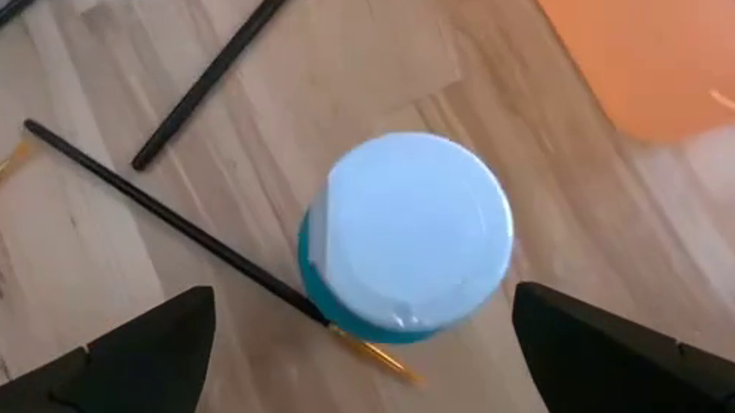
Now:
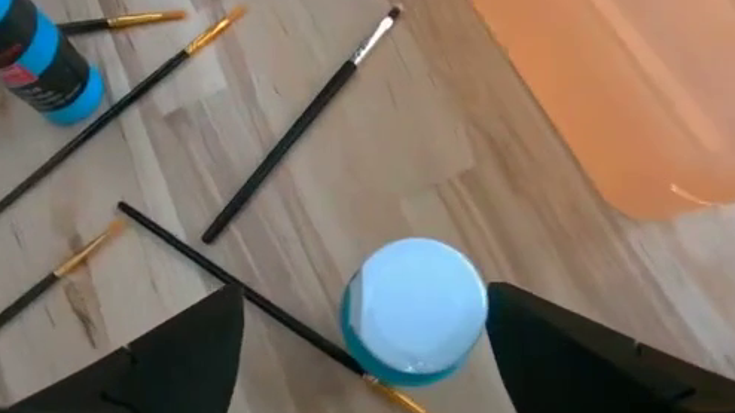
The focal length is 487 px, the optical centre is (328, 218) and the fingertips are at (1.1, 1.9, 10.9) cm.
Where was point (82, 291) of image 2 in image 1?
out of view
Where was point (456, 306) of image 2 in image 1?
[466, 237]
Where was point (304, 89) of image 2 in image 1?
out of view
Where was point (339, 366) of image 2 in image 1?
[298, 313]
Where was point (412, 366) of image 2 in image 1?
[404, 322]
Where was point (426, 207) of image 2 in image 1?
[404, 122]
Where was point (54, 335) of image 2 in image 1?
out of view
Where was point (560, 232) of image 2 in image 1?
[559, 157]
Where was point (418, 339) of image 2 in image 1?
[412, 286]
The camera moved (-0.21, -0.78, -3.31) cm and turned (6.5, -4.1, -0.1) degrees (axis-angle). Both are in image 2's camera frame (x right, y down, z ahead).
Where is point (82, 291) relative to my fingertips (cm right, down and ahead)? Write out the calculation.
Match in image 1: out of view, so can't triangulate
Depth by eye ≈ 20.4 cm
Right of the camera = (x - centre x) × depth / focal length = (82 - 328) × 20.4 / 487 = -10.3 cm
Down from the camera = (y - centre y) × depth / focal length = (291 - 218) × 20.4 / 487 = 3.1 cm
From the fingertips = (right, down, depth) - fingertips = (-10.3, 3.1, 20.4) - (1.1, 1.9, 10.9) = (-11.4, 1.2, 9.5) cm
Would the fingertips close on that exact spot? no
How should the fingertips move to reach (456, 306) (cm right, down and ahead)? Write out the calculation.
Match in image 1: (466, 237)
Lens distortion: small
With the camera's turn undone = (466, 237) rotated by (-6.5, 4.1, 0.1) degrees = (506, 294)
Shift in x = 506 - 456 = 50 px
Pixels from centre = 506 - 328 = 178 px
Depth = (focal length × move right - pixels from centre × move ahead) / shift = (487 × (-0.21) - 178 × (-3.31)) / 50 = (-102.27 - (-589.18)) / 50 = 486.91 / 50 = 9.7 cm
Right of the camera = (x - centre x) × depth / focal length = (456 - 328) × 9.7 / 487 = 2.5 cm
Down from the camera = (y - centre y) × depth / focal length = (306 - 218) × 9.7 / 487 = 1.8 cm
From the fingertips = (right, down, depth) - fingertips = (2.5, 1.8, 9.7) - (1.1, 1.9, 10.9) = (1.4, -0.1, -1.2) cm
Would the fingertips close on that exact spot? yes
